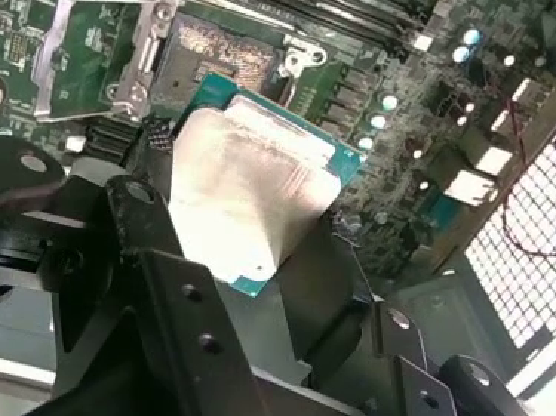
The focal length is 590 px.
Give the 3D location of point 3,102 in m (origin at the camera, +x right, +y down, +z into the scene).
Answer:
(-0.150, -0.058, 0.308)

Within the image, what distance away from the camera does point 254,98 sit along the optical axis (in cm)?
13.7

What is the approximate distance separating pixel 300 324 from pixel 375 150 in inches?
8.70

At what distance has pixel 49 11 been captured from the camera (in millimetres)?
286

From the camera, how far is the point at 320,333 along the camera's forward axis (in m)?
0.13

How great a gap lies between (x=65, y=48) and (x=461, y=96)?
211 mm

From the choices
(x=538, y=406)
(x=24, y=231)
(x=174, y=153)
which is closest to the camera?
(x=24, y=231)

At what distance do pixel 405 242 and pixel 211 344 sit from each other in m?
0.31

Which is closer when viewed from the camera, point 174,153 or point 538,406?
point 174,153

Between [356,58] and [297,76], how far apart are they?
0.03m

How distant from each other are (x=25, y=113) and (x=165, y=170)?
0.723ft

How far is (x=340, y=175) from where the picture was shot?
0.15 meters

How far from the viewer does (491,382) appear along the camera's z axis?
0.376 ft

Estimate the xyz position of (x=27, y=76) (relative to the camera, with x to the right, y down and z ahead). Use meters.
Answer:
(-0.133, -0.071, 0.302)

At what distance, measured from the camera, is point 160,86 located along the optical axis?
0.31 meters

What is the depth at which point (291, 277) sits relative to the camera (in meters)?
0.15

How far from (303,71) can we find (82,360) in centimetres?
24.8

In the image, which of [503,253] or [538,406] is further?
[503,253]

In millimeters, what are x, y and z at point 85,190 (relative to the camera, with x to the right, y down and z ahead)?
(-38, -4, 111)

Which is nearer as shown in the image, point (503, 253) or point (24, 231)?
point (24, 231)

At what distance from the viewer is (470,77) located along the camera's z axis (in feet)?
1.07

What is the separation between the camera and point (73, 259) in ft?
0.34

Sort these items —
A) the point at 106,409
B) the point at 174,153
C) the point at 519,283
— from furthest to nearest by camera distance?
the point at 519,283, the point at 174,153, the point at 106,409
